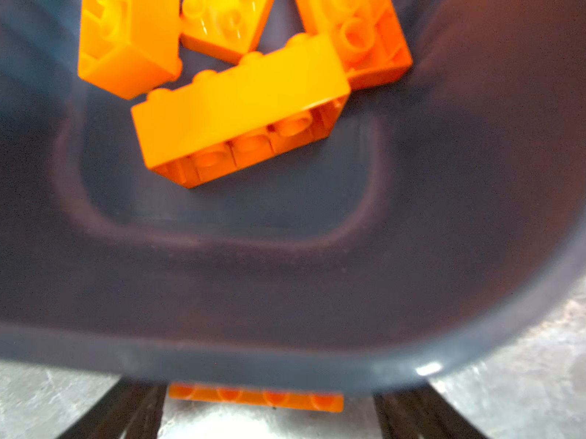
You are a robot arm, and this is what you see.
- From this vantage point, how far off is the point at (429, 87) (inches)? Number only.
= 3.4
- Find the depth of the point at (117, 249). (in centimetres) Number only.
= 8.5
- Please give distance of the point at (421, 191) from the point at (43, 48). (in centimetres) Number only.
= 14.9
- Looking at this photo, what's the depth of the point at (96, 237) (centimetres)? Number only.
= 8.8
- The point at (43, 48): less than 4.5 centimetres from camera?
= no
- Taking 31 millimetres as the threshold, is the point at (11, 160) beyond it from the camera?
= yes
